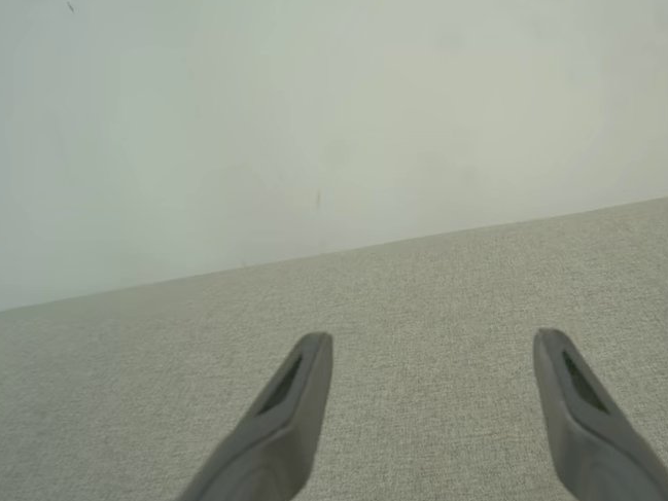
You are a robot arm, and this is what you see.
Between pixel column 227, row 407 and pixel column 415, row 97, how much farther out is the latter? (in mm) Tell me briefly.

About 289 millimeters further away.

Depth of pixel column 480, row 235 from the viewer? (in mm) Tell me briefly.

Close to 428 millimeters.

Tell me: pixel column 530, row 32 or pixel column 85, row 210, which is nearer the camera? Tell me briefly.

Pixel column 530, row 32 sits closer.

